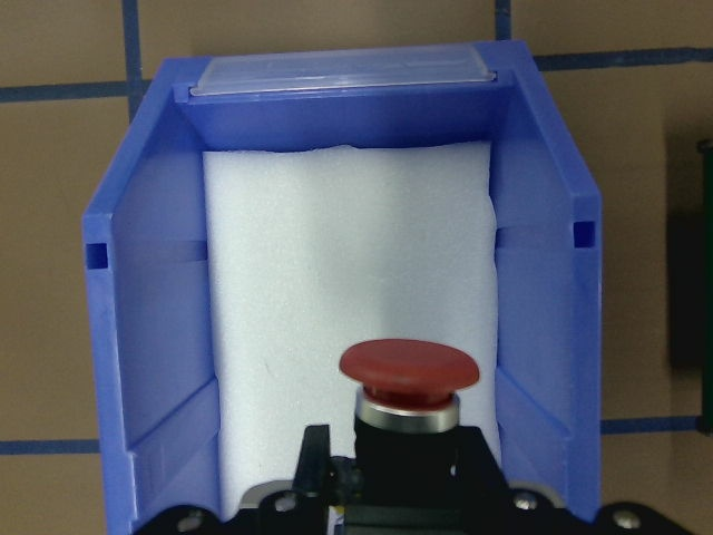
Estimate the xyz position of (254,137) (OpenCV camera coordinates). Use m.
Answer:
(-0.061, -0.076, 0.299)

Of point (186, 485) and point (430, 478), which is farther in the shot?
point (186, 485)

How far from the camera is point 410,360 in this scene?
132mm

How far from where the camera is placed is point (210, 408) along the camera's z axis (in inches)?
11.85

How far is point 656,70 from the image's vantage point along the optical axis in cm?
32.8

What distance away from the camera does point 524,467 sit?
262 mm

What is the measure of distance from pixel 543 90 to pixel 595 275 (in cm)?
10.1

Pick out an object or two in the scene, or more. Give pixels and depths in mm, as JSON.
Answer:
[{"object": "red button", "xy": [408, 375], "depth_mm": 126}]

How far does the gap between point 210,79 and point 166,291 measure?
11.3 centimetres

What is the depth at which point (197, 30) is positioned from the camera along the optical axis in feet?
1.09

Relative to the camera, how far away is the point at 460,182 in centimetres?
30.5

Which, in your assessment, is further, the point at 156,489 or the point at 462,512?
the point at 156,489

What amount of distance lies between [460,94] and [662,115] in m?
0.15

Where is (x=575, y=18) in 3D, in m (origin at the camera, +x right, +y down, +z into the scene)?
(0.137, -0.159, 0.327)

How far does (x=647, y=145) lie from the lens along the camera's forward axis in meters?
0.33

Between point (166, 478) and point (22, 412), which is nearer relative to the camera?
point (166, 478)

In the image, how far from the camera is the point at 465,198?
1.003 feet

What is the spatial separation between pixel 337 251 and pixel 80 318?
181 millimetres
